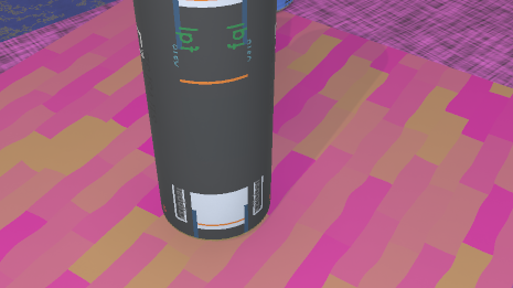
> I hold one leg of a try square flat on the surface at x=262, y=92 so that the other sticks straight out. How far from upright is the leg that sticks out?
90 deg
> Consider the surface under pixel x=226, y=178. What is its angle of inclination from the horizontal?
90 deg
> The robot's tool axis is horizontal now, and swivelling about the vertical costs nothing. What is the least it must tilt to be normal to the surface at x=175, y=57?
0 deg
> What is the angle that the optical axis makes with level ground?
41 deg
